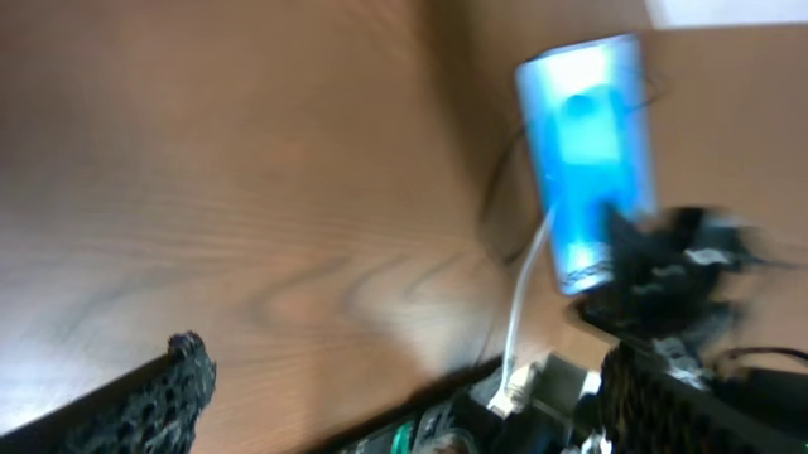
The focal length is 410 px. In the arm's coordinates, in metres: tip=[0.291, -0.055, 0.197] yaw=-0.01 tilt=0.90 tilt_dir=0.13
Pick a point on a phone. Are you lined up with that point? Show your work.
Phone: at (582, 82)
Going straight down, the gripper lands at: (101, 204)
Offset right in the picture ≈ 0.232 m
Offset up in the picture ≈ 0.063 m
Picture right, in the arm's axes = (cos(yaw), sin(yaw)) = (cos(-0.01), sin(-0.01)) = (1.000, -0.010)
Picture up, in the arm's axes = (-sin(yaw), cos(yaw)) = (0.010, 1.000)
Move = offset right * picture right + offset up * picture up = 0.232 * (1.000, -0.010) + 0.063 * (0.010, 1.000) = (0.233, 0.061) m
New position = tip + move = (0.291, -0.055) + (0.233, 0.061) = (0.524, 0.006) m
Length of the move = sqrt(0.233^2 + 0.061^2) = 0.241 m
Lined up (within 0.02 m)? 0.241 >= 0.02, so no
